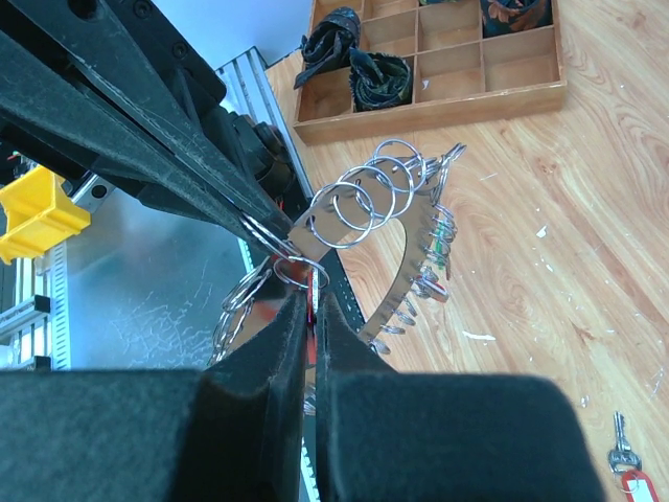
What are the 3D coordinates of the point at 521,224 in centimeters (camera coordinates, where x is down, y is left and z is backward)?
(-2.8, -21.8, -46.6)

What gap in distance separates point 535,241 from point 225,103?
0.559 metres

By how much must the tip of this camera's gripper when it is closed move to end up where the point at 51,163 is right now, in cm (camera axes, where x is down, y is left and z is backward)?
(-5.2, 10.0, -0.4)

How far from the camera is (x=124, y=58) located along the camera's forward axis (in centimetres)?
11.1

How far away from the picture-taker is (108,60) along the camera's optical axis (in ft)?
0.359

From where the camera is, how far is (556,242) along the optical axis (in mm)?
446

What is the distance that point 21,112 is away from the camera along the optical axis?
0.348ft

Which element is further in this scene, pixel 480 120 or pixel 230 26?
pixel 230 26

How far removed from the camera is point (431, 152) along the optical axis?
54.0cm

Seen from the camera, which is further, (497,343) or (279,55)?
(279,55)

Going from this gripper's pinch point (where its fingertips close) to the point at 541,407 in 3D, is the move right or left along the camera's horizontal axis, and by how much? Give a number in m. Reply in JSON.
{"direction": "right", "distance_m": 0.023}

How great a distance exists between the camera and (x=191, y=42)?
0.715 metres

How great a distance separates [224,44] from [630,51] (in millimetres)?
625

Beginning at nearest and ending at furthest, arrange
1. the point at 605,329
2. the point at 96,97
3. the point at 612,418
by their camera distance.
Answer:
1. the point at 96,97
2. the point at 612,418
3. the point at 605,329

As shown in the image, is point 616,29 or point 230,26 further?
point 230,26

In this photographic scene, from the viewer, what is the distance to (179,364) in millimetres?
564

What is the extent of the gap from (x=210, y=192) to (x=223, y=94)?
77 millimetres

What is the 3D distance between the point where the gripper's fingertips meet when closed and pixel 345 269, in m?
0.377

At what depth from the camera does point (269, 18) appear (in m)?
0.712

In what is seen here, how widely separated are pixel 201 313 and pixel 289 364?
533mm

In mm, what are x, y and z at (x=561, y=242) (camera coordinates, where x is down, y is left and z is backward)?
(-7, -253, -444)

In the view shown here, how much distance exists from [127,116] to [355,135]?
49.3 cm

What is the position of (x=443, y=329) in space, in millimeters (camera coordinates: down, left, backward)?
(91, -126, -456)

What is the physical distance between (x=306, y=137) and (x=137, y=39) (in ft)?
1.567

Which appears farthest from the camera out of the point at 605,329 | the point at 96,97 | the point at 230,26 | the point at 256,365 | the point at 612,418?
the point at 230,26

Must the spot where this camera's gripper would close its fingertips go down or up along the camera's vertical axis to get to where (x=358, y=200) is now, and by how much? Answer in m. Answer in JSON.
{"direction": "up", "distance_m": 0.038}

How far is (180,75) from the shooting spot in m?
0.145
